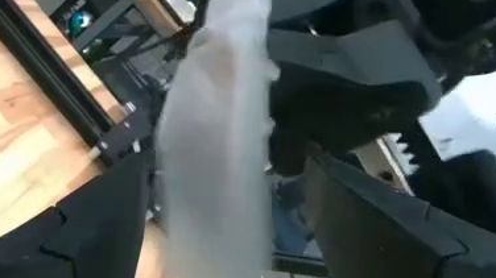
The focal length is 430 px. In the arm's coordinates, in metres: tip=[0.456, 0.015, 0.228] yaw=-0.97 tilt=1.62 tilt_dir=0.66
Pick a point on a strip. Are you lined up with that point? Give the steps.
Strip: pixel (220, 141)
Where the gripper would land, going straight down: below the picture
Gap right in the picture ≈ -0.016 m
Gap up in the picture ≈ -0.022 m (as if seen from straight overhead; perspective puts the point's pixel above the landing spot)
Picture right, in the arm's axes = (cos(yaw), sin(yaw)) = (cos(-0.97), sin(-0.97)) = (0.565, -0.825)
Picture up, in the arm's axes = (-sin(yaw), cos(yaw)) = (0.825, 0.565)
Move = gap right * picture right + gap up * picture up = -0.016 * (0.565, -0.825) + (-0.022) * (0.825, 0.565) = (-0.027, 0.001) m
Goal = tip + move = (0.456, 0.015) + (-0.027, 0.001) = (0.429, 0.016) m
Distance to move = sqrt((-0.027)^2 + 0.001^2) = 0.027 m
Lined up (within 0.02 m)? 0.027 >= 0.02, so no
